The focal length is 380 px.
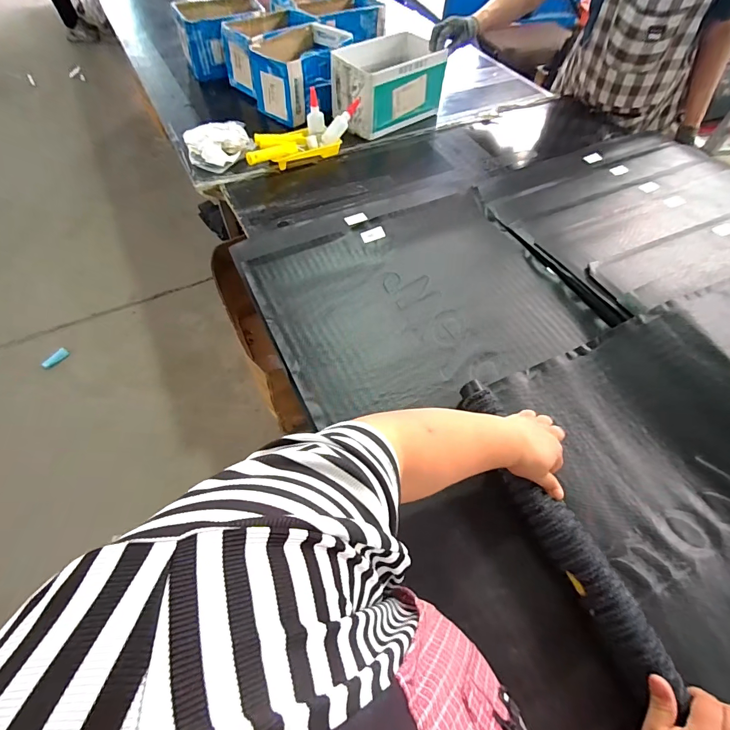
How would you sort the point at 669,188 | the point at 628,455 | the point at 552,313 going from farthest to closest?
the point at 669,188 > the point at 552,313 > the point at 628,455

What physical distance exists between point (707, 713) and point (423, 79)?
4.416 ft

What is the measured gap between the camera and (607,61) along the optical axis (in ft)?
3.79

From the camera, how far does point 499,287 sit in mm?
793

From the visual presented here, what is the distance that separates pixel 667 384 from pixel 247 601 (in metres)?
0.74

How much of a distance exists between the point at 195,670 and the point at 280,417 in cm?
128.5

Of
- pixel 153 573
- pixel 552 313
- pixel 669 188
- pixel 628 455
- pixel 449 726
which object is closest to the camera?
pixel 153 573

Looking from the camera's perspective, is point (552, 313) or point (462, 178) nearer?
point (552, 313)

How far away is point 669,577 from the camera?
502 millimetres

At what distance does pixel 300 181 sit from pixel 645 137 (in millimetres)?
1079

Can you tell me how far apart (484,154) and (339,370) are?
2.844 feet

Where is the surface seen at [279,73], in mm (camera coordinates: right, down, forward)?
(-226, -773, 1004)

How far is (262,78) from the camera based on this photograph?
1.05 metres

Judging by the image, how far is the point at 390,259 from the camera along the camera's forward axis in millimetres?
805

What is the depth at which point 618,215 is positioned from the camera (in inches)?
35.56

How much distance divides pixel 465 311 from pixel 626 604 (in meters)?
0.50

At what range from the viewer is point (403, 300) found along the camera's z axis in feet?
2.46

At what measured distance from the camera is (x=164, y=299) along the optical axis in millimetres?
1763

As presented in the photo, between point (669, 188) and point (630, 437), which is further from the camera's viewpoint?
point (669, 188)

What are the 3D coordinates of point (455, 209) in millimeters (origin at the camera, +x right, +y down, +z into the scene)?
(214, -367, 894)

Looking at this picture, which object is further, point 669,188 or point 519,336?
point 669,188

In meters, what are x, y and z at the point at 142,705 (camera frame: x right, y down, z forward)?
(-0.066, 0.101, 0.112)

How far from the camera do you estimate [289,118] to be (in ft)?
3.58
